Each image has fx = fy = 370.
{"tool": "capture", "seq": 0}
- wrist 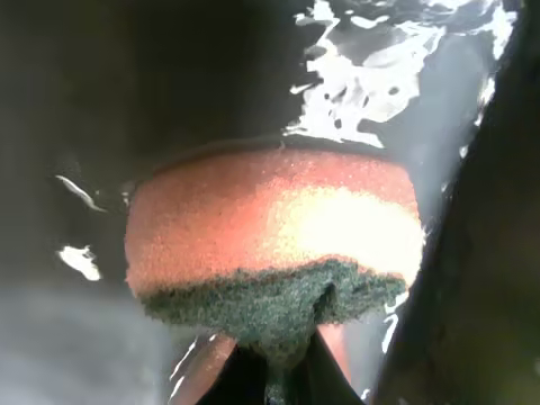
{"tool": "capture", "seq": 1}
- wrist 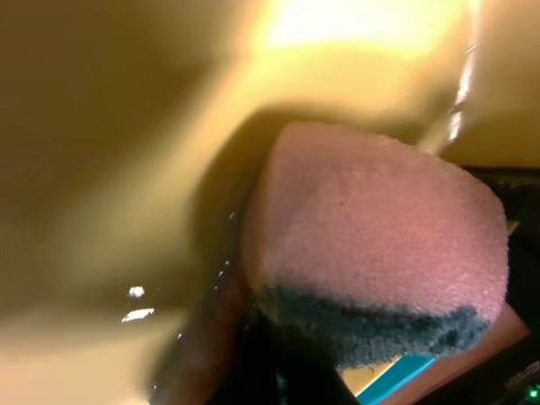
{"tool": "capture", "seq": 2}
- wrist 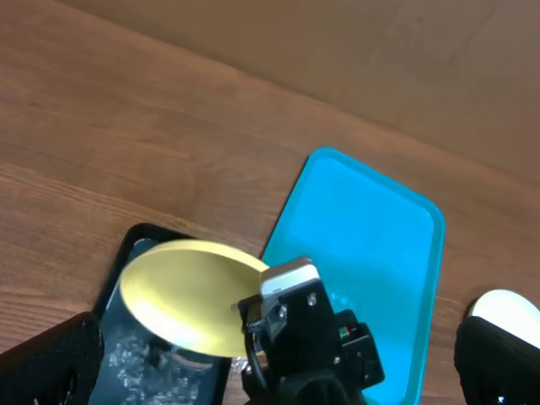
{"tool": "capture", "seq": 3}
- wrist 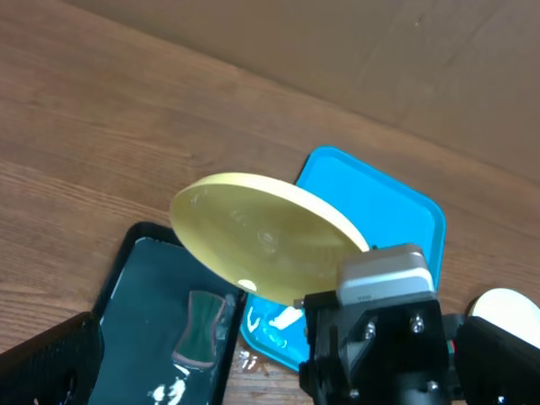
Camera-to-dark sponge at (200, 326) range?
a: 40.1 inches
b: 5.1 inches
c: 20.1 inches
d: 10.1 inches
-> c: 20.1 inches
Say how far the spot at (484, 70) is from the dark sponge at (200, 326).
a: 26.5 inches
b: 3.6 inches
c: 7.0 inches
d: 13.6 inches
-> a: 26.5 inches
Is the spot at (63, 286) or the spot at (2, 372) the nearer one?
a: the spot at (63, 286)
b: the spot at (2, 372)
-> b: the spot at (2, 372)
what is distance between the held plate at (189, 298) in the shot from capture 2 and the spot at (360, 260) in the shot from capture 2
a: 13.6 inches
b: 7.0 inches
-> a: 13.6 inches
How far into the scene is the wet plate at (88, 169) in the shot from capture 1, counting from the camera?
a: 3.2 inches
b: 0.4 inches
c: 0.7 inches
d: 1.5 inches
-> a: 3.2 inches
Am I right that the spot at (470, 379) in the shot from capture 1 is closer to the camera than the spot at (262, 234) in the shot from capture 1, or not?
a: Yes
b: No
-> b: No
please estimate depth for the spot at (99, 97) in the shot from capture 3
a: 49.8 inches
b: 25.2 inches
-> b: 25.2 inches
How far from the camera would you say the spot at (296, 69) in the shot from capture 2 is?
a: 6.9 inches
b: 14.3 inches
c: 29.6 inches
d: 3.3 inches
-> c: 29.6 inches
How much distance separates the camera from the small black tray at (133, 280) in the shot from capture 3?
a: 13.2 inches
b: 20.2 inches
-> b: 20.2 inches
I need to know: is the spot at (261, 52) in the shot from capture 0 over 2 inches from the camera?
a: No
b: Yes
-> b: Yes
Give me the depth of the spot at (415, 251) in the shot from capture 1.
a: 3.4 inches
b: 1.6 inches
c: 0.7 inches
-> a: 3.4 inches
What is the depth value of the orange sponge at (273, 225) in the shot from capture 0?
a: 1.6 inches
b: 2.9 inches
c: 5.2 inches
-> b: 2.9 inches
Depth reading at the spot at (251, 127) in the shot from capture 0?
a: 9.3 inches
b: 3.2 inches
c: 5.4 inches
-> b: 3.2 inches
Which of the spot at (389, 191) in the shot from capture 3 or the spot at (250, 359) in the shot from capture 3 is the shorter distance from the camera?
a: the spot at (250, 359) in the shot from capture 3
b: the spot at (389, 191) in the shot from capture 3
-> a: the spot at (250, 359) in the shot from capture 3
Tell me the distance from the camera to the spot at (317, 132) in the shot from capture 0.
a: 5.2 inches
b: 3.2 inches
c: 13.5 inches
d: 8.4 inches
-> b: 3.2 inches
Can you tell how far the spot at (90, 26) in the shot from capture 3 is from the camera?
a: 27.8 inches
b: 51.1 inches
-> a: 27.8 inches
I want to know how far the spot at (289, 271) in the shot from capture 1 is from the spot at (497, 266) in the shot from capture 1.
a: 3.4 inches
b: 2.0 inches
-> b: 2.0 inches
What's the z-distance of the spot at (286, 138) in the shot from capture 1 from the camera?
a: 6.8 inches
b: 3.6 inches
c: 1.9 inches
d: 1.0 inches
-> b: 3.6 inches
